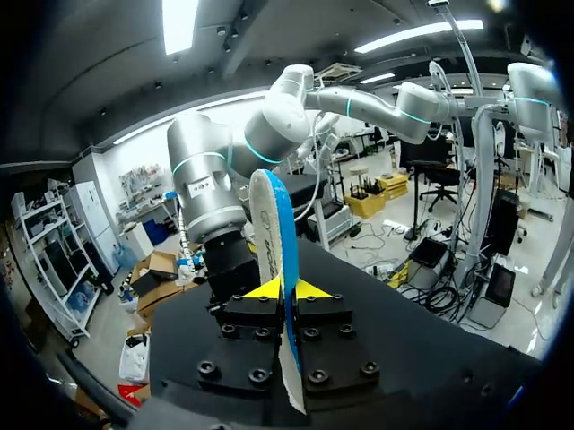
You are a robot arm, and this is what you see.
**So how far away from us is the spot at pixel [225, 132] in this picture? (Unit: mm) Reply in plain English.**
In camera coordinates, the spot at pixel [225, 132] has a depth of 310 millimetres.

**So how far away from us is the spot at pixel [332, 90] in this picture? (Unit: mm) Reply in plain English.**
In camera coordinates, the spot at pixel [332, 90] has a depth of 471 millimetres.

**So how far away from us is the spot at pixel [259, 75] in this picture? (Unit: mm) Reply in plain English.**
In camera coordinates, the spot at pixel [259, 75] has a depth of 3852 millimetres.

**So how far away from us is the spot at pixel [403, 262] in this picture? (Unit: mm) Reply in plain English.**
In camera coordinates, the spot at pixel [403, 262] has a depth of 1370 millimetres.

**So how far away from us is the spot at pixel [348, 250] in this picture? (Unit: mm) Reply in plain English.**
In camera coordinates, the spot at pixel [348, 250] has a depth of 1779 millimetres.

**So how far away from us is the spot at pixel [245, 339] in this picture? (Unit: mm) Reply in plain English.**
In camera coordinates, the spot at pixel [245, 339] has a depth of 64 millimetres.

